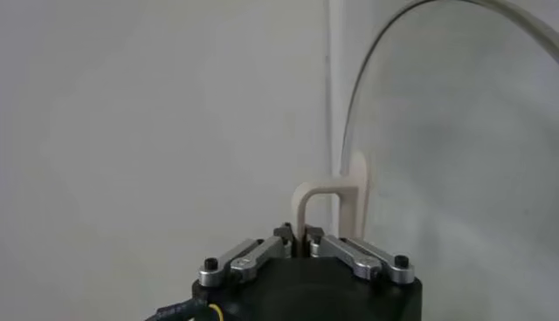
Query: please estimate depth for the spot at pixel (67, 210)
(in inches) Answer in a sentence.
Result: The spot at pixel (67, 210) lies at roughly 20.2 inches from the camera.
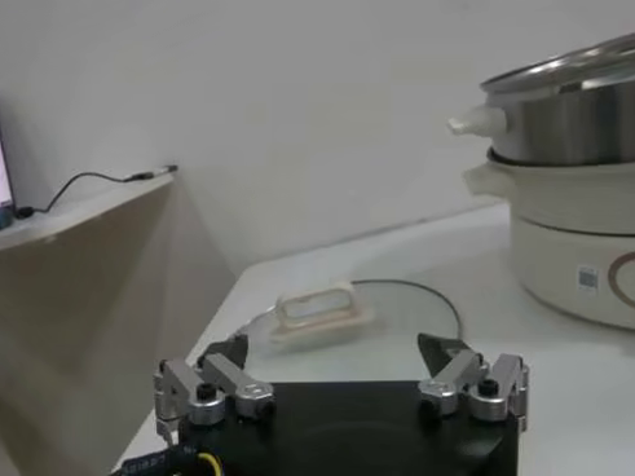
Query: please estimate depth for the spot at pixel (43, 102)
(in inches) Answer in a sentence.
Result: The spot at pixel (43, 102) lies at roughly 30.3 inches from the camera.
